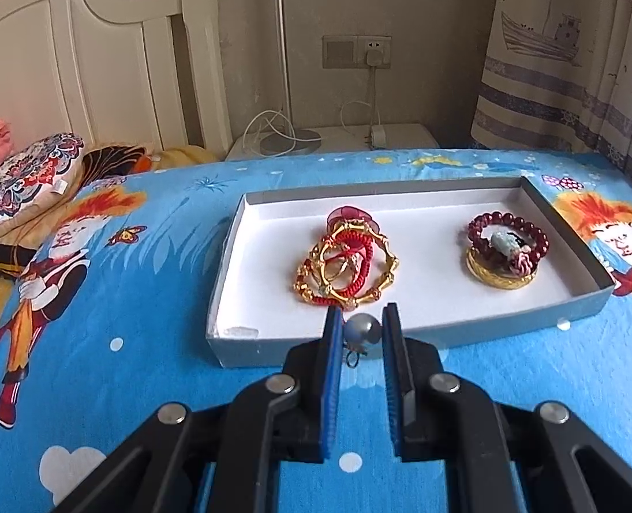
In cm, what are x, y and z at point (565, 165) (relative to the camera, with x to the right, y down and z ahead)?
(35.6, -12.7, 40.7)

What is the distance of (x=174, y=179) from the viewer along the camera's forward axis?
41.6 centimetres

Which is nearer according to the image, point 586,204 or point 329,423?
point 329,423

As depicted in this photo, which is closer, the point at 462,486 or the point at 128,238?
the point at 462,486

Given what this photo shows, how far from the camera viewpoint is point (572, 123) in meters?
0.529

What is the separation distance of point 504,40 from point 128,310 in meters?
0.754

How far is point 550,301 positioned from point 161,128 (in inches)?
38.40

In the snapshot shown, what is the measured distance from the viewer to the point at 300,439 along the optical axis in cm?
6.8

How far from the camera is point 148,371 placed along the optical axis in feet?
0.746

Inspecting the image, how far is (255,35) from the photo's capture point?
2.512ft

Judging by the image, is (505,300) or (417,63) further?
(417,63)

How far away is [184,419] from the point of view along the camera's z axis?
0.222 feet

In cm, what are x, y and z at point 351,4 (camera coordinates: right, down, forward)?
(6.8, -61.9, 71.4)

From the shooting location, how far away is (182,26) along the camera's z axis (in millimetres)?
714

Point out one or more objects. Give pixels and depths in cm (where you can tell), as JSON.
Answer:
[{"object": "dark red beaded bracelet", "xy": [509, 233]}, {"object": "bright blue cartoon-print bedsheet", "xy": [143, 373], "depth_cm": 22.6}, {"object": "white headboard", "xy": [93, 46], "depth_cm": 70.7}, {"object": "broad gold bangle", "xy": [503, 280]}, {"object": "small metal hook", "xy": [363, 331], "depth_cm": 12.1}]

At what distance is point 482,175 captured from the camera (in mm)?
390

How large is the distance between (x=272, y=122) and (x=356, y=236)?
0.681 metres

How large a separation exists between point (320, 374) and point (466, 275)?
0.220 meters
